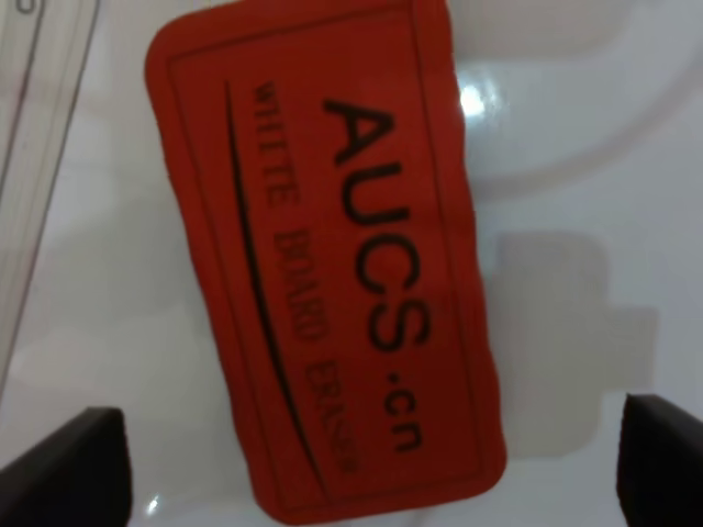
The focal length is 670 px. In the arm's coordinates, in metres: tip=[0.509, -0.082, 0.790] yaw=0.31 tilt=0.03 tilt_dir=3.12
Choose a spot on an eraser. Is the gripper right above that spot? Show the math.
Eraser: at (328, 253)
Going straight down, the gripper lands at: (366, 383)
Error right in the image ≈ -0.008 m
Error up in the image ≈ 0.028 m
Image right, in the arm's axes = (cos(yaw), sin(yaw)) = (cos(0.31), sin(0.31)) = (0.952, 0.305)
Image up, in the arm's axes = (-sin(yaw), cos(yaw)) = (-0.305, 0.952)
Move = error right × image right + error up × image up = -0.008 × (0.952, 0.305) + 0.028 × (-0.305, 0.952) = (-0.016, 0.024) m
New position = tip + move = (0.509, -0.082) + (-0.016, 0.024) = (0.493, -0.058) m
Distance to move = √((-0.016)² + 0.024²) = 0.029 m
Lined up (within 0.02 m)? 0.029 ≥ 0.02, so no
